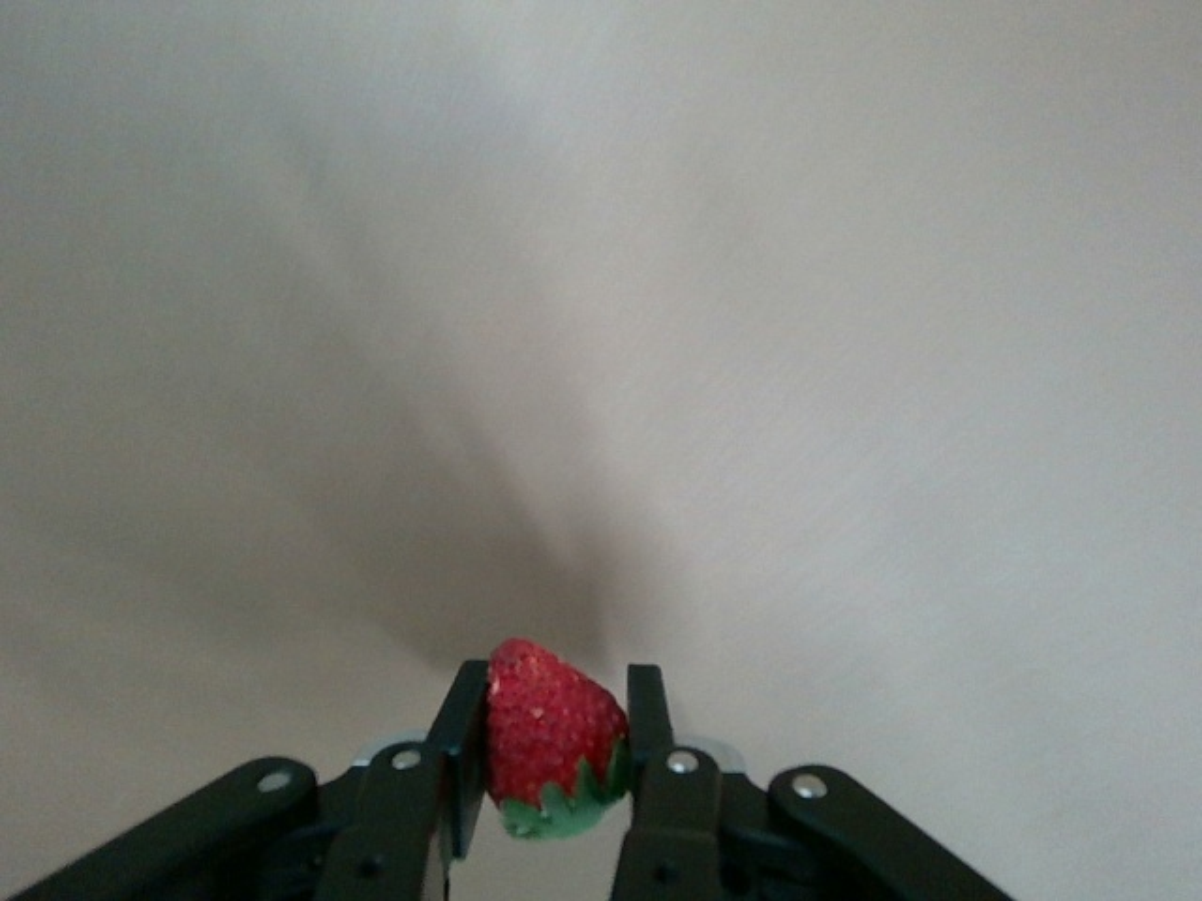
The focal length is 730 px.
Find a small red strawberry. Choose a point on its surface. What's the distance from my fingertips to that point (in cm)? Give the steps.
Where the fingertips would meet: at (561, 733), depth ≈ 16.4 cm
Small red strawberry: at (551, 736), depth ≈ 13.1 cm
Forward = object depth − fingertip depth = 13.1 − 16.4 = -3.3 cm
Right of the fingertips ≈ 0.0 cm
Down from the fingertips ≈ -1.2 cm
Total distance = √(forward² + right² + down²) = √((-3.3)² + 0.0² + (-1.2)²) = 3.5 cm
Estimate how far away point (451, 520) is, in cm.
17.1
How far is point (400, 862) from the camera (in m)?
0.088
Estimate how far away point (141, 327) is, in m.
0.162
